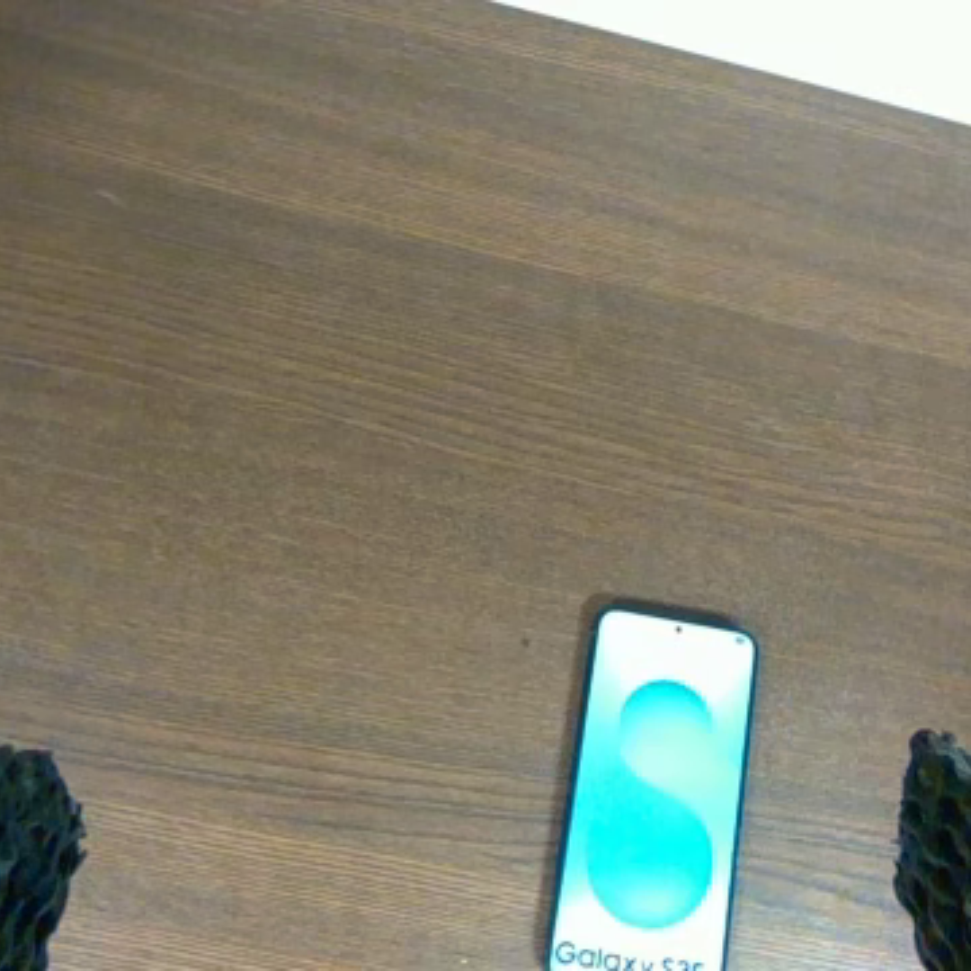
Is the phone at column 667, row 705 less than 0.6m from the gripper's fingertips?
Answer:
Yes
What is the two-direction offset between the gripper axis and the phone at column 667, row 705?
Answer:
0.077m right; 0.184m down
